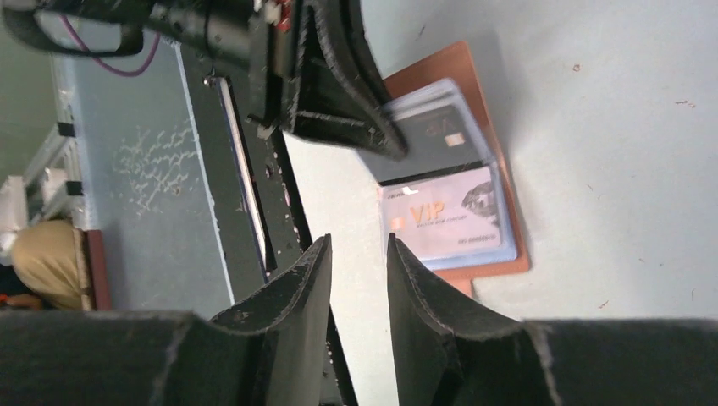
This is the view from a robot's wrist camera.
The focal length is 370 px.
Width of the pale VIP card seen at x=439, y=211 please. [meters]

0.056

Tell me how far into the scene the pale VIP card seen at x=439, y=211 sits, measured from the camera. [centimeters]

26.1

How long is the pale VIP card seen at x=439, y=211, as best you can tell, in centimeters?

8.6

